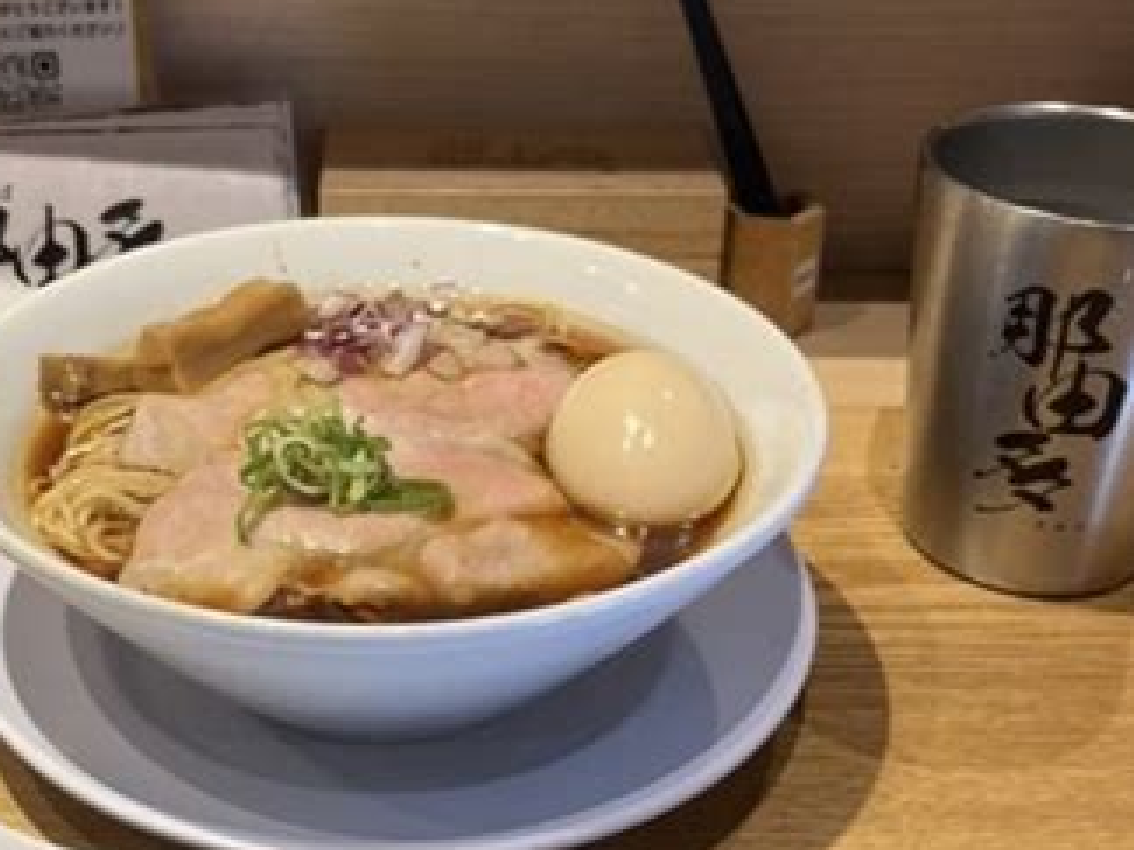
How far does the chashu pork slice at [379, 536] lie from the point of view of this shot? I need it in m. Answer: 0.542 m.
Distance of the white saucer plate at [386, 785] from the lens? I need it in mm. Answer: 538 mm.
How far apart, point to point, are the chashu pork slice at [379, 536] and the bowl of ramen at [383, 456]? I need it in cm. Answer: 2.7 cm.
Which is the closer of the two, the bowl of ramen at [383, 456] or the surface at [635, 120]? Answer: The bowl of ramen at [383, 456].
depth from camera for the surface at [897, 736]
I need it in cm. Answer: 57.7 cm.
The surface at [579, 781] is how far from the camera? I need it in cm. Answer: 53.5 cm.
